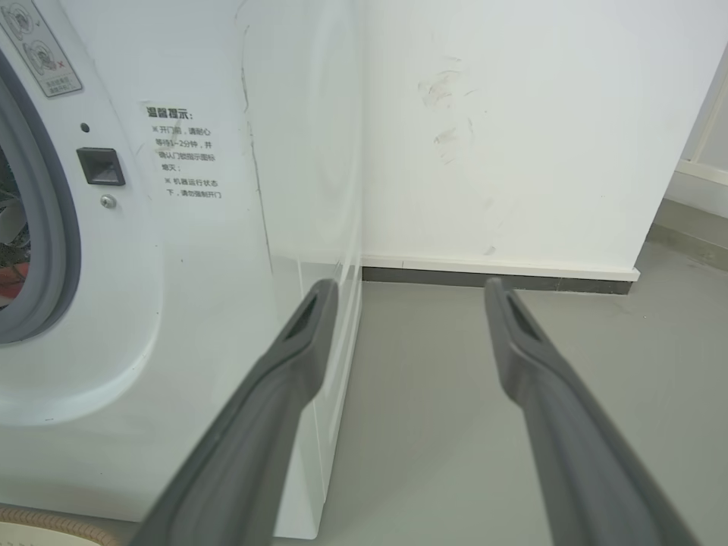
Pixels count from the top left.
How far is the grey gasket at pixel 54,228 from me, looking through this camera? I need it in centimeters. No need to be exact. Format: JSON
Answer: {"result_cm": 26}
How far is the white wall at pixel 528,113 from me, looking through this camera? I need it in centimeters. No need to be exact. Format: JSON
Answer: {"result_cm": 73}
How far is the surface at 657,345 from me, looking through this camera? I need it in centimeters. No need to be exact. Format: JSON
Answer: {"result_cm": 77}
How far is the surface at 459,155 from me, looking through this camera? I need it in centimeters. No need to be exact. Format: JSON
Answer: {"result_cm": 80}
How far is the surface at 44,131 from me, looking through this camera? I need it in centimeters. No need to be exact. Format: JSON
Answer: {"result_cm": 23}
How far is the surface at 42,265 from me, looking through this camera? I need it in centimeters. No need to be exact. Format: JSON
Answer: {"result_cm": 28}
